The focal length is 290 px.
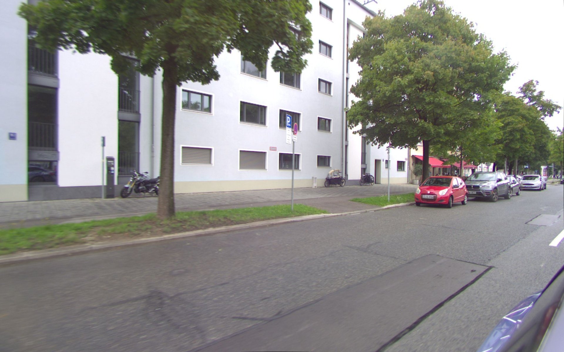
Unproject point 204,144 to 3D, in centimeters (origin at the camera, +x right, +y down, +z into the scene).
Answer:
(-400, -147, 1592)

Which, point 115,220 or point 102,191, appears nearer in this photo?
point 115,220

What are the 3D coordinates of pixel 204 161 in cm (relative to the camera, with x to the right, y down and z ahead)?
(-407, -58, 1609)

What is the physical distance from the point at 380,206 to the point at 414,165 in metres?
23.8

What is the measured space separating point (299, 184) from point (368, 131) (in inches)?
231

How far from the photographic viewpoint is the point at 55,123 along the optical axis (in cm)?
1197

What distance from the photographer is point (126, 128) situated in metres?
15.7

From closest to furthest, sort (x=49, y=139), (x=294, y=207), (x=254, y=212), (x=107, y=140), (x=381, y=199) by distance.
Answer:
(x=254, y=212) → (x=294, y=207) → (x=49, y=139) → (x=107, y=140) → (x=381, y=199)

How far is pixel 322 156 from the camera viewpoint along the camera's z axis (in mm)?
25145

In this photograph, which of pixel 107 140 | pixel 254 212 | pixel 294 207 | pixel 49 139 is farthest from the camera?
pixel 107 140

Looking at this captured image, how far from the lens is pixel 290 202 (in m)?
12.1

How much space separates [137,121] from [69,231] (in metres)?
8.87

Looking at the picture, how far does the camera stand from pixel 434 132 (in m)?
16.2

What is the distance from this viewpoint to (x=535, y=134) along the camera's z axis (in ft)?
99.0

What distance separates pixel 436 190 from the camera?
44.3 ft

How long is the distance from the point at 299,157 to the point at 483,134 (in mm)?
14126

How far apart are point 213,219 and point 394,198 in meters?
9.76

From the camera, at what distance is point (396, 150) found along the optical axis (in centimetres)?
3085

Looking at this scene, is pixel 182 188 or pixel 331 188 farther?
pixel 331 188

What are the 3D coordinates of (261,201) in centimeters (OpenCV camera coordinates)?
(-74, 121, 1266)

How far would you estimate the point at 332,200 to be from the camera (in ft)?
46.1

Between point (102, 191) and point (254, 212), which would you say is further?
point (102, 191)

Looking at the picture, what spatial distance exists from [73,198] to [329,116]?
17.6 m
